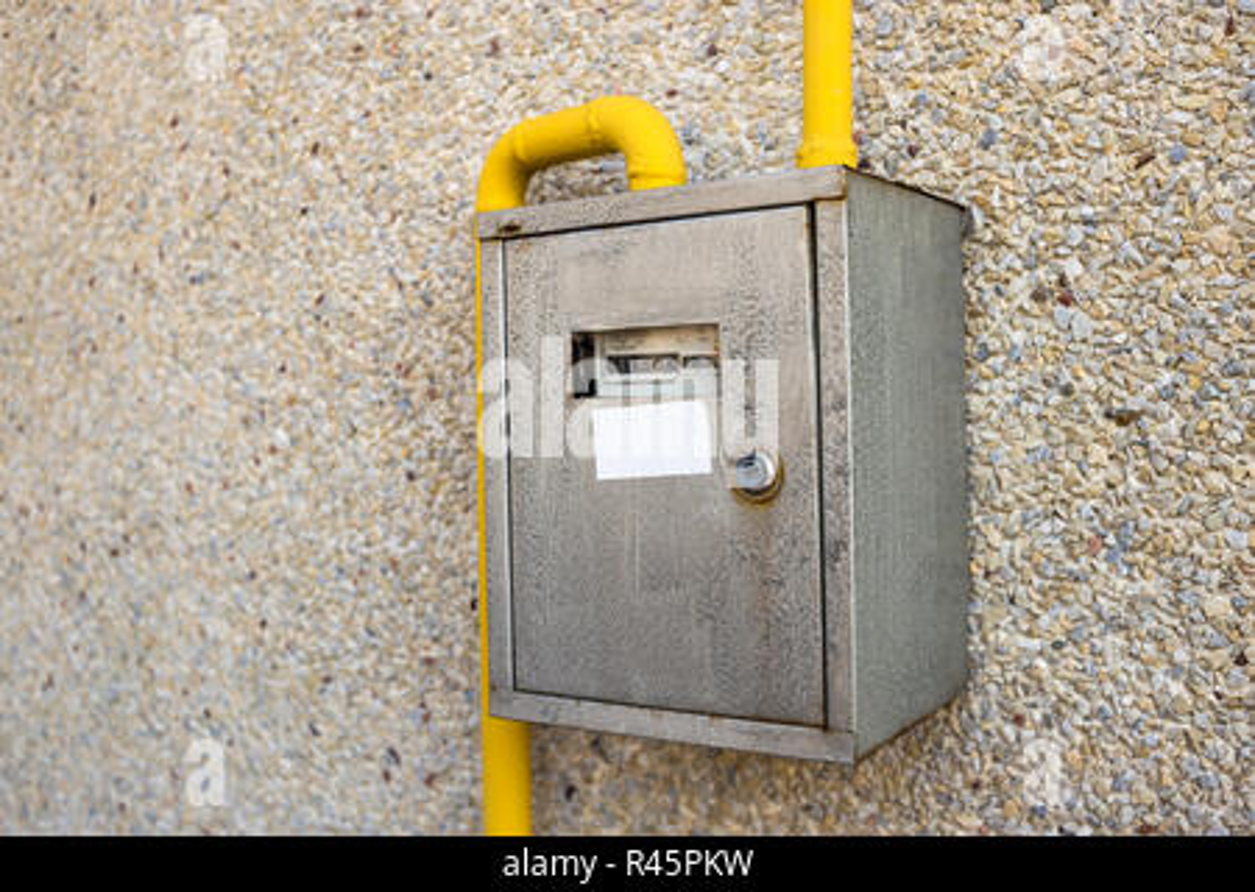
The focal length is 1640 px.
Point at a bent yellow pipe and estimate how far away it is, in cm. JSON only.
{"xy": [492, 196], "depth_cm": 131.4}
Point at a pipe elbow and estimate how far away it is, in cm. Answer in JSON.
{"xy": [584, 143], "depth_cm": 126.0}
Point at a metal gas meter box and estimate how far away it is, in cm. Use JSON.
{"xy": [701, 508], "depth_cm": 111.8}
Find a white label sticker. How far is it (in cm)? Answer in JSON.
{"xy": [653, 441], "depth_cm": 113.4}
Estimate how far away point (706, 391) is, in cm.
111.6
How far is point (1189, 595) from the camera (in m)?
1.14
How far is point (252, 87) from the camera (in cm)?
153.0
